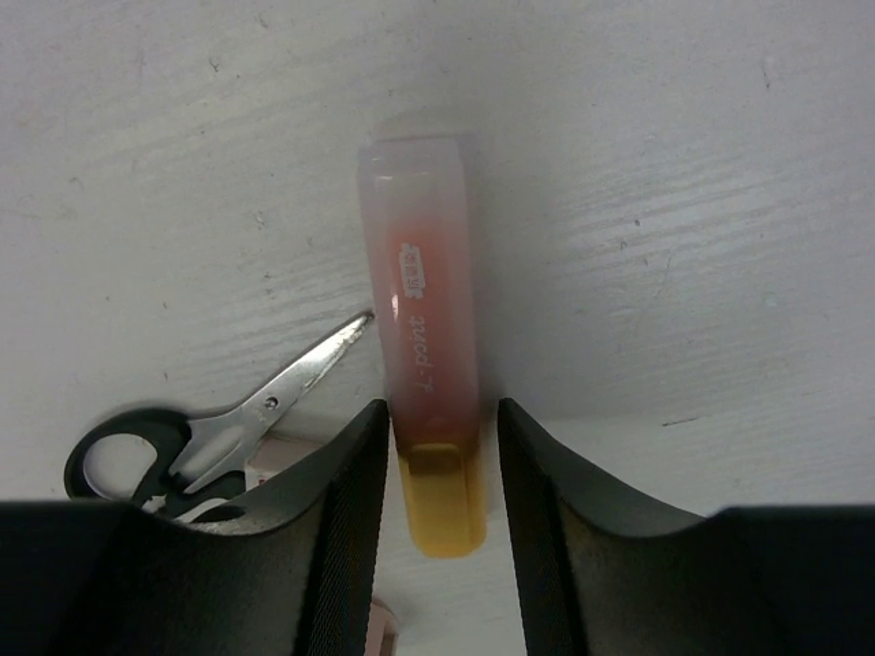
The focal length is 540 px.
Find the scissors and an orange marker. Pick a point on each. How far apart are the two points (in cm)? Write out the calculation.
Scissors: at (205, 451), depth ≈ 16.2 cm
Orange marker: at (412, 181), depth ≈ 11.2 cm
Offset in the image plane ≈ 9.4 cm
Depth offset = 16.2 - 11.2 = 5.0 cm
Total distance = √(offset in the image plane² + depth offset²) = √(9.4² + 5.0²) = 10.6 cm
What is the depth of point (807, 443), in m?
0.151
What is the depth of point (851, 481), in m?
0.156
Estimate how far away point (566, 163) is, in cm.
12.1
